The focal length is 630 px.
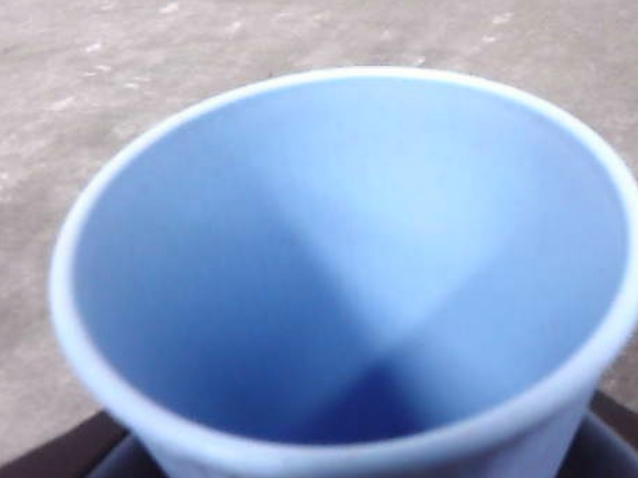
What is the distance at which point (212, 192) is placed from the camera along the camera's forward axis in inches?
4.46

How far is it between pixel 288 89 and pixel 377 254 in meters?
0.038

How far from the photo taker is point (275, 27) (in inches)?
17.14

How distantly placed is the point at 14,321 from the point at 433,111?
0.204m

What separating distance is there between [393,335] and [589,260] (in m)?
0.057

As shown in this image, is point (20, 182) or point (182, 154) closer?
point (182, 154)

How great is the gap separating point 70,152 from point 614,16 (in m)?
0.314

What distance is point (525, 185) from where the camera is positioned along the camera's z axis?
4.11 inches

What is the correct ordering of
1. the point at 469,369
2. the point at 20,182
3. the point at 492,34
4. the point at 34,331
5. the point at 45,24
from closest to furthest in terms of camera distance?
the point at 469,369, the point at 34,331, the point at 20,182, the point at 492,34, the point at 45,24

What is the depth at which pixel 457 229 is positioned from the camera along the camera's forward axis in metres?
0.120

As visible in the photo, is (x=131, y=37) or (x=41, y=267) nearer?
(x=41, y=267)

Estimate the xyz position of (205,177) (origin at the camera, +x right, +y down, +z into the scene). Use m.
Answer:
(-0.020, -0.011, 0.112)

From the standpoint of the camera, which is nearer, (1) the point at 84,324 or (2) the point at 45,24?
(1) the point at 84,324

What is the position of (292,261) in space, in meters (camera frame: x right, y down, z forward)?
(-0.005, 0.005, 0.129)

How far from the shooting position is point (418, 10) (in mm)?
417

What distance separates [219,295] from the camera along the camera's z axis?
11.9 cm

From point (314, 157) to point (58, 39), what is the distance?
0.434 metres

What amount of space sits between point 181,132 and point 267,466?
0.205 ft

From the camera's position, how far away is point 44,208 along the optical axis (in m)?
0.313

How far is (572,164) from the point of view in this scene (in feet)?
0.307

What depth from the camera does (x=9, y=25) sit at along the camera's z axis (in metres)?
0.533

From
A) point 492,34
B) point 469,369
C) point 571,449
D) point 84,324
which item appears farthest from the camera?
point 492,34

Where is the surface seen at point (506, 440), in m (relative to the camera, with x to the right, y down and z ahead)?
(0.019, 0.020, 0.061)
